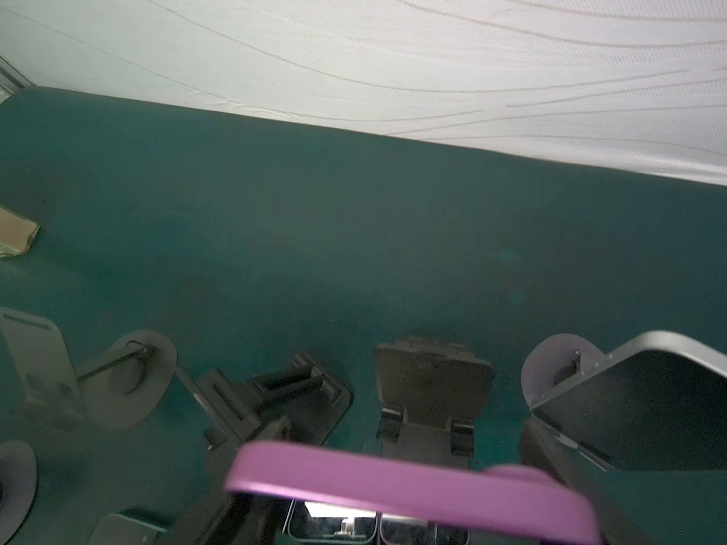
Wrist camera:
> Check the photo: how much farther is the surface at x=508, y=457 than the silver-edged screen at x=688, y=405, in mm? Answer in JSON.
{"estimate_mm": 126}
> Check the photo: how much farther is the surface at x=132, y=288 than the phone at x=405, y=486, in mm? Answer in JSON.
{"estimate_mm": 324}
> Check the photo: how much farther is the surface at x=323, y=92 than the surface at x=367, y=381, in mm? Answer in JSON.
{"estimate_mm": 118}
> Check the photo: how much farther is the surface at x=653, y=181 than the surface at x=683, y=59, in mm? Answer in JSON.
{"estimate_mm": 78}
